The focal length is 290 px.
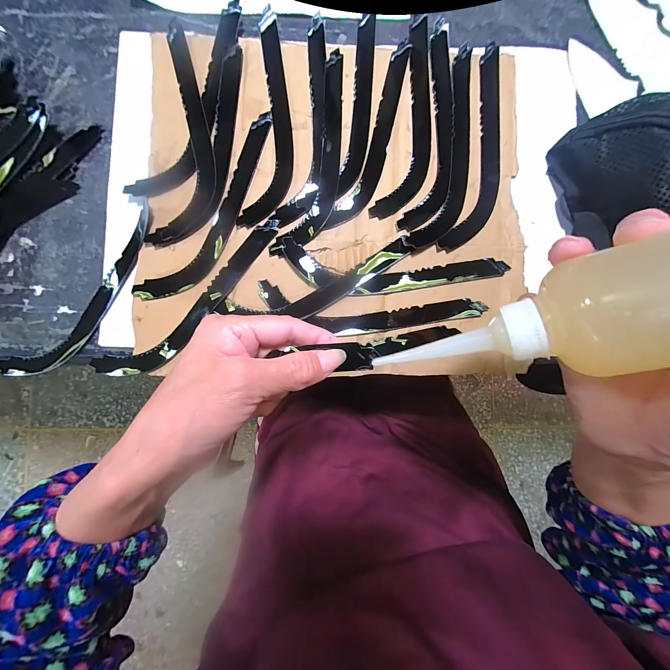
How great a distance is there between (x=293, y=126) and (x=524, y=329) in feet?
0.938

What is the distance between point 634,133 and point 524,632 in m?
0.385

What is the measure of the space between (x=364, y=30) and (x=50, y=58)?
1.038 feet

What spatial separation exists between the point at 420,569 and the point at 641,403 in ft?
0.668

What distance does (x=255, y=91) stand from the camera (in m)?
0.291

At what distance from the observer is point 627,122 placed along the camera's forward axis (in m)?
0.245

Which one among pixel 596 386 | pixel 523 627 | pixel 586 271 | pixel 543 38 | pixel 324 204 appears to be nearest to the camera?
pixel 586 271

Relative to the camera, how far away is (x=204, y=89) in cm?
28.8

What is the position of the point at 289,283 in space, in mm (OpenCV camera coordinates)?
(-44, -49, 279)

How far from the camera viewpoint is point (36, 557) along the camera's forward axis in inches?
5.67

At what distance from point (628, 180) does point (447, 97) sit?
0.179 m

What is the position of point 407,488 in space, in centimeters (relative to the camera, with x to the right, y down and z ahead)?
(8.2, 17.3, 32.8)

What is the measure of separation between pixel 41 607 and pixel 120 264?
251 mm

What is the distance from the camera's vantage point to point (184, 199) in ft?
0.919

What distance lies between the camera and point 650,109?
0.240 m

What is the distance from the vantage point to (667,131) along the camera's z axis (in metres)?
0.231

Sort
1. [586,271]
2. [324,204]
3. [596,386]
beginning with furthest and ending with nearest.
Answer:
[324,204] → [596,386] → [586,271]

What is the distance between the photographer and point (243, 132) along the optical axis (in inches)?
11.38

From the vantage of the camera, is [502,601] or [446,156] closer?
[502,601]

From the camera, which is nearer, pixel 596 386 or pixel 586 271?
pixel 586 271

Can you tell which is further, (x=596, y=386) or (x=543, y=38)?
(x=543, y=38)

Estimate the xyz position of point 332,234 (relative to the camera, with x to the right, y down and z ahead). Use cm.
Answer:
(-0.2, -9.7, 28.2)

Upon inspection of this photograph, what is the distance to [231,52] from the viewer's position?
0.287m
